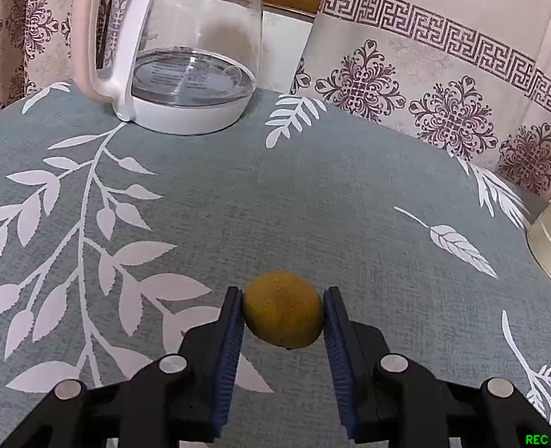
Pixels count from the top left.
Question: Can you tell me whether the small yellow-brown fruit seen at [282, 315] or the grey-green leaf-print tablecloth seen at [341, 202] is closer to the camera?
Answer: small yellow-brown fruit

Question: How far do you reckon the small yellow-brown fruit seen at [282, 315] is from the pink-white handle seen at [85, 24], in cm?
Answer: 25.3

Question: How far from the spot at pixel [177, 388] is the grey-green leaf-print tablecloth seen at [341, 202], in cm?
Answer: 23.5

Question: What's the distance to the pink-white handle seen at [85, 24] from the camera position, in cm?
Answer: 20.9

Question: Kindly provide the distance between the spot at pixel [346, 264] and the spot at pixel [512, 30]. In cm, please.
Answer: 42.3

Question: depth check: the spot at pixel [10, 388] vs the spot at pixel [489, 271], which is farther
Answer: spot at pixel [489, 271]

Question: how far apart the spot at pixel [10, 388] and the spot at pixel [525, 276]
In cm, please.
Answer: 40.7

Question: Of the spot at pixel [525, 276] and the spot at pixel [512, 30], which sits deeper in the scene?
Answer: spot at pixel [512, 30]

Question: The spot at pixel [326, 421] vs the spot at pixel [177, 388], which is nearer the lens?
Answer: spot at pixel [177, 388]

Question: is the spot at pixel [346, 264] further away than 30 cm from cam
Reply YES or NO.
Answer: NO

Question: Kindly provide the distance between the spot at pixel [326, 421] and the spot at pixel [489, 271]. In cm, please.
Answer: 21.0

